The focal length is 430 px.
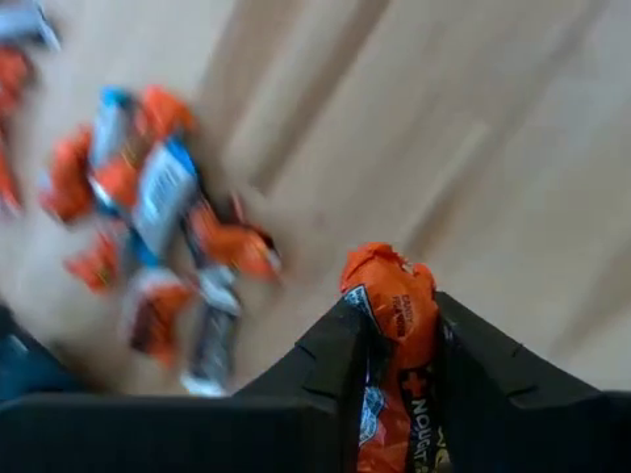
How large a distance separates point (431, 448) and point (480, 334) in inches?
1.17

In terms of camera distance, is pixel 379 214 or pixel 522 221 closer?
pixel 522 221

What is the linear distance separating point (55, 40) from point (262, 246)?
0.224m

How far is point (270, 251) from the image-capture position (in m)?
0.265

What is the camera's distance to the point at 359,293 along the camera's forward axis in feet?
0.301

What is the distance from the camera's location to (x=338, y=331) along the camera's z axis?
0.080m

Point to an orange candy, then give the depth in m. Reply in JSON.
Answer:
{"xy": [393, 329], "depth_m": 0.086}

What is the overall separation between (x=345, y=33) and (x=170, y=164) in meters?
0.134

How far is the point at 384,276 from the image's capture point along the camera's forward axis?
0.091 metres

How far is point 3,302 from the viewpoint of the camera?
0.383 m

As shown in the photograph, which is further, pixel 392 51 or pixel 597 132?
pixel 392 51

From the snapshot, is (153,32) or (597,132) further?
(153,32)

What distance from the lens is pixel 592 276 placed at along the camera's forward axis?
0.714 feet

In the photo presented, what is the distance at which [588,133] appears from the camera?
0.211m

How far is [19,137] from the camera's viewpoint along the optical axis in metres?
0.353

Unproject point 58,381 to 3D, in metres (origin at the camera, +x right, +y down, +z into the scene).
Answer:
(-0.194, 0.111, 0.342)

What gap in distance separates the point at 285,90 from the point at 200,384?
0.208 meters

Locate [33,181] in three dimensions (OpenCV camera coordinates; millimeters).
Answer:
(-218, -42, 354)
